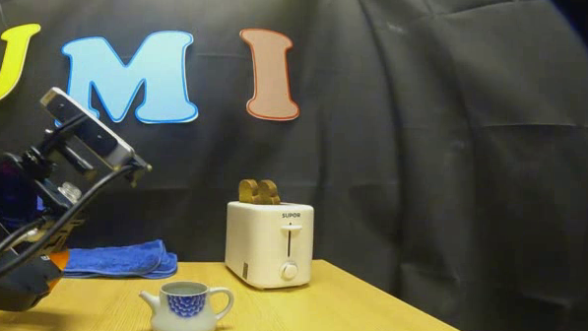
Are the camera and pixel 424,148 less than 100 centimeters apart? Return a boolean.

True

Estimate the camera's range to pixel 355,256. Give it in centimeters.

80.9 centimeters.

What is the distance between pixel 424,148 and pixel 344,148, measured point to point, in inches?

9.0 inches.

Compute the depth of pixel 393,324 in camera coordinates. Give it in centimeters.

38.1 centimeters.

